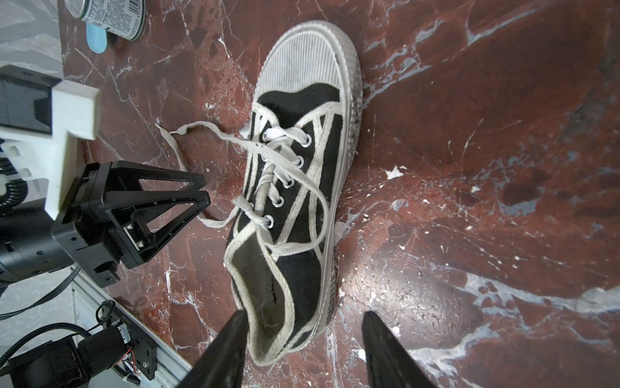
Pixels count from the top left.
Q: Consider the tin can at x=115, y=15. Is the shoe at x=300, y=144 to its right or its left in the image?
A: right
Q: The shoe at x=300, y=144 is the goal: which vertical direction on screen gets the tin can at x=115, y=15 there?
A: down
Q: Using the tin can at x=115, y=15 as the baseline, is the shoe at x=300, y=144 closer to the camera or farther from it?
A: closer
